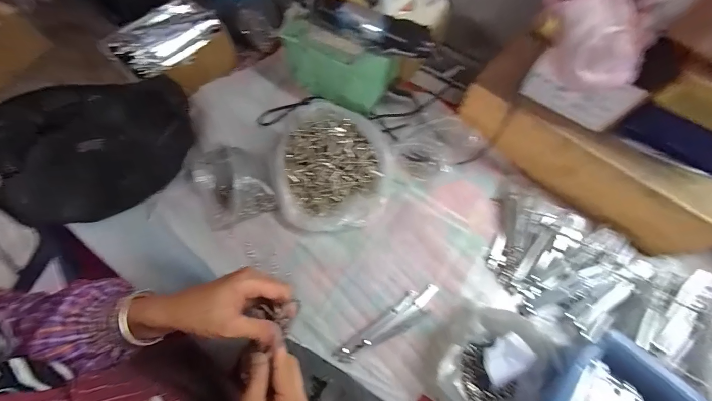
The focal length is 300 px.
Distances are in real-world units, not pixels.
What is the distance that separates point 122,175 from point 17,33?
1.213 feet

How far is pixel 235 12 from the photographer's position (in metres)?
0.578

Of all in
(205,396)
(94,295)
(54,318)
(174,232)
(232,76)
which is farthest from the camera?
(232,76)

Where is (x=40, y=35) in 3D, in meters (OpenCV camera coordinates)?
(-0.547, -0.286, 0.518)

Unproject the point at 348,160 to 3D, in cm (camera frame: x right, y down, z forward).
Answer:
(-1.1, -5.9, 44.1)

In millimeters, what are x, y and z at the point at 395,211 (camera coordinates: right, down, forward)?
(57, 16, 434)

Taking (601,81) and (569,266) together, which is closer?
(601,81)

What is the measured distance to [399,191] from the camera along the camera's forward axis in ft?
1.471

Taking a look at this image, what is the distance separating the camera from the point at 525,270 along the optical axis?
39.6cm

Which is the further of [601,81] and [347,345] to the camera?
[347,345]

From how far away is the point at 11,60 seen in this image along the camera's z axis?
0.523 m

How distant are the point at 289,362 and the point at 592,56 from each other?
43.1 cm

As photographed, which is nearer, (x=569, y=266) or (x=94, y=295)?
(x=94, y=295)

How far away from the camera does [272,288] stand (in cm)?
30.5

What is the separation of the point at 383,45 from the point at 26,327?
508mm

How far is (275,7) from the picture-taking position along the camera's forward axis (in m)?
0.594

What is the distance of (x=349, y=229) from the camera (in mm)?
418

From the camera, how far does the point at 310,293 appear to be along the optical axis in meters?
0.397

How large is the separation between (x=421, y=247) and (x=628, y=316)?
0.257 meters

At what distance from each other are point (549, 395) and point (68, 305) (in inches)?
18.82

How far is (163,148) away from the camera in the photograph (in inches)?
16.11

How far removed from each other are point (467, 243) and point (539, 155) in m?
0.157

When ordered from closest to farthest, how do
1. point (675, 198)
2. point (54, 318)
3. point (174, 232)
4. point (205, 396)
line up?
point (54, 318), point (675, 198), point (205, 396), point (174, 232)
